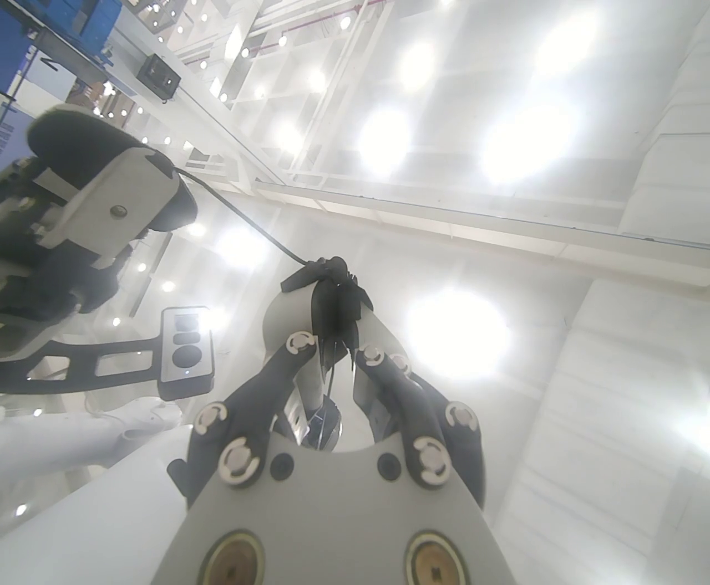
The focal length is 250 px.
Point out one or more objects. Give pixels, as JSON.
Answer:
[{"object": "strand", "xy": [244, 214]}]

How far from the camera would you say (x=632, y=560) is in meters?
1.305

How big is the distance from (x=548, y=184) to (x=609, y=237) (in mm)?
940

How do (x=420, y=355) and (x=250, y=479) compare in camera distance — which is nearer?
(x=250, y=479)

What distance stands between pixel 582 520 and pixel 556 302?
1.436m

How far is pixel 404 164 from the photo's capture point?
2926 millimetres

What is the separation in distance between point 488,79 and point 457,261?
6.645ft

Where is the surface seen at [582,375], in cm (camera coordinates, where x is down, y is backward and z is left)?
(57.6, -167.4, -163.0)

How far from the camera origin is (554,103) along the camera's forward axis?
218.2cm

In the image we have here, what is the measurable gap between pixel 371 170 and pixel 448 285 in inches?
66.45

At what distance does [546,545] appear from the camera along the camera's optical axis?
1.504 metres

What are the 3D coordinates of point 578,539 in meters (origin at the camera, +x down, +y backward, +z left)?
(1.449, -1.440, -1.378)

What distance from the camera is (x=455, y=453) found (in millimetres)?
73

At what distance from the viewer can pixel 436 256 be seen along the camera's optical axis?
2675 mm

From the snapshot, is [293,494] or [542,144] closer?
[293,494]

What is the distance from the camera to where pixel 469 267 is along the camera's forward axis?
8.042 feet

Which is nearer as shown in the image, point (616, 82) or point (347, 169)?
point (616, 82)

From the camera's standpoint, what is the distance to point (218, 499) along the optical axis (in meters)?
0.060
